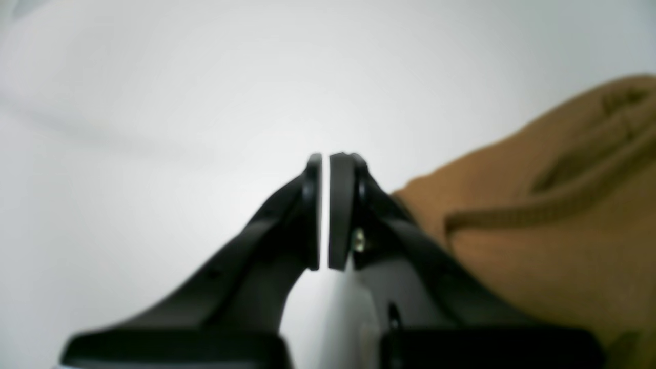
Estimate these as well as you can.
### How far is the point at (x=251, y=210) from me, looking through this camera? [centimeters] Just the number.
16.0

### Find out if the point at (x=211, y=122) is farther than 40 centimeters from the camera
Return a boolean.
False

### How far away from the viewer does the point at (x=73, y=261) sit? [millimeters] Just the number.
173

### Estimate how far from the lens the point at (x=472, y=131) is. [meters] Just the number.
0.148

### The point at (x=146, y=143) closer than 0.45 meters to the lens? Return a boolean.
True

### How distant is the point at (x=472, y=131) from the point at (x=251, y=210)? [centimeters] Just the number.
12.9

